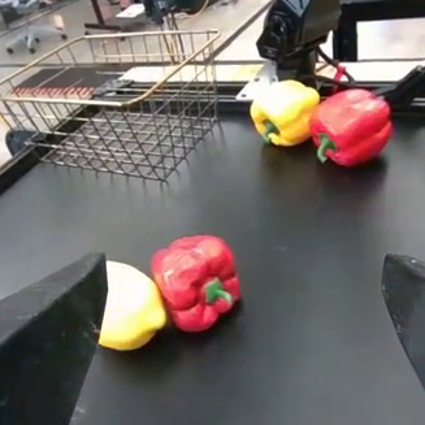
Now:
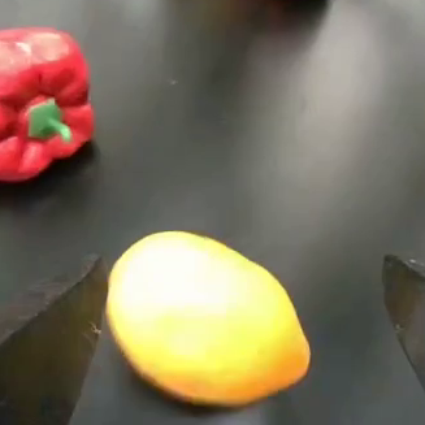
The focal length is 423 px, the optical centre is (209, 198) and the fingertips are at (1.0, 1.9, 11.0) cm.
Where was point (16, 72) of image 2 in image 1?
[198, 266]
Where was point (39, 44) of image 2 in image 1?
[206, 248]
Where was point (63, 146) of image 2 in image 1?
[224, 305]
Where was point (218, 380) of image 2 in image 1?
out of view
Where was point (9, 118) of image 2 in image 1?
[196, 294]
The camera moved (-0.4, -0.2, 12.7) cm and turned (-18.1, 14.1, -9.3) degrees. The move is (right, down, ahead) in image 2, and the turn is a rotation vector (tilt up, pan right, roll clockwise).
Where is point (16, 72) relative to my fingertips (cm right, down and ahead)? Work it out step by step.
Match in image 1: (198, 266)
Lens distortion: small
With the camera's turn undone = (198, 266) rotated by (18.1, -14.1, 9.3) degrees = (90, 120)
Disparity in x = 90 - 16 = 74 px
Pixels from centre = 90 - 209 = -119 px
Depth = (focal length × move right - pixels from centre × move ahead) / disparity = (423 × (-0.4) - (-119) × 12.7) / 74 = (-169.2 - (-1511.3)) / 74 = 1342.1 / 74 = 18.1 cm
Right of the camera = (x - centre x) × depth / focal length = (16 - 209) × 18.1 / 423 = -8.3 cm
Down from the camera = (y - centre y) × depth / focal length = (72 - 198) × 18.1 / 423 = -5.4 cm
Offset = (right, down, depth) - fingertips = (-8.3, -5.4, 18.1) - (1.0, 1.9, 11.0) = (-9.3, -7.3, 7.1) cm
Between the fingers? no
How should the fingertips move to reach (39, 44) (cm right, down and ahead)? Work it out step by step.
Match in image 1: (206, 248)
Lens distortion: small
With the camera's turn undone = (206, 248) rotated by (18.1, -14.1, 9.3) degrees = (101, 102)
Disparity in x = 101 - 39 = 62 px
Pixels from centre = 101 - 209 = -108 px
Depth = (focal length × move right - pixels from centre × move ahead) / disparity = (423 × (-0.4) - (-108) × 12.7) / 62 = (-169.2 - (-1371.6)) / 62 = 1202.4 / 62 = 19.4 cm
Right of the camera = (x - centre x) × depth / focal length = (39 - 209) × 19.4 / 423 = -7.8 cm
Down from the camera = (y - centre y) × depth / focal length = (44 - 198) × 19.4 / 423 = -7.1 cm
Offset = (right, down, depth) - fingertips = (-7.8, -7.1, 19.4) - (1.0, 1.9, 11.0) = (-8.8, -9.0, 8.4) cm
Between the fingers? no
